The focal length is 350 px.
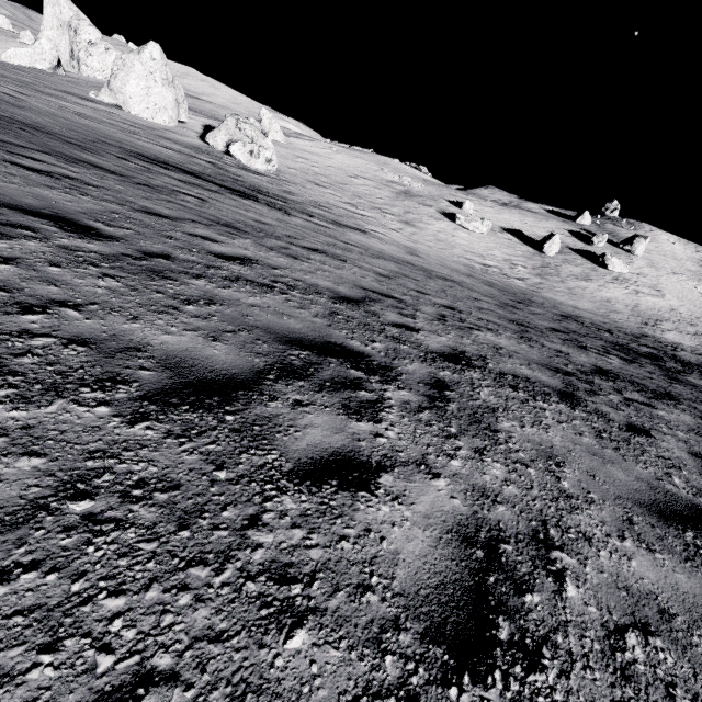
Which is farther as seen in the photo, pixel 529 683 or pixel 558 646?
pixel 558 646

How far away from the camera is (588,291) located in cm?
3120

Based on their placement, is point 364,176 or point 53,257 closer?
point 53,257

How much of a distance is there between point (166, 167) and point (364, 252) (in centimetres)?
837

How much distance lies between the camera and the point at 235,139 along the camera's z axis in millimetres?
24047

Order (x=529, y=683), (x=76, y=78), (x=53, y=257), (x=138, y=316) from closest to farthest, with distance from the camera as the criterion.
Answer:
1. (x=529, y=683)
2. (x=138, y=316)
3. (x=53, y=257)
4. (x=76, y=78)

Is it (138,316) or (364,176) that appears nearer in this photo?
(138,316)

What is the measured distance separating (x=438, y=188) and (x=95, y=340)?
51235 mm

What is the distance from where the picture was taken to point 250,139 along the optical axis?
955 inches

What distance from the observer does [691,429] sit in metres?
6.98

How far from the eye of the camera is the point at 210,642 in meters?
1.29

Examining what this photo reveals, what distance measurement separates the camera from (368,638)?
59.0 inches

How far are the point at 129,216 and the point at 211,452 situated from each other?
226 inches

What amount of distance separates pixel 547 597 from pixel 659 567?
4.59 feet

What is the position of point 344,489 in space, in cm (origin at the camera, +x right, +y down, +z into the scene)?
(-4, 87, 221)

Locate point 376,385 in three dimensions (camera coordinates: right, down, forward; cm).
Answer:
(27, 36, 370)

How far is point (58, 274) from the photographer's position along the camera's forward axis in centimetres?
330

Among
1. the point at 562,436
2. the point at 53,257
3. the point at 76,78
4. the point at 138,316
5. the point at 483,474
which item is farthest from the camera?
the point at 76,78

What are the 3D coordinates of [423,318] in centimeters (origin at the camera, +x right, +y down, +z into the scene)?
(150, -67, 723)

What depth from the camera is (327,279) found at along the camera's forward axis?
23.9 ft

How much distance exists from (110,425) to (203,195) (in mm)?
11035

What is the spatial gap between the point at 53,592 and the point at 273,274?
210 inches

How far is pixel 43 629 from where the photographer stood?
45.8 inches
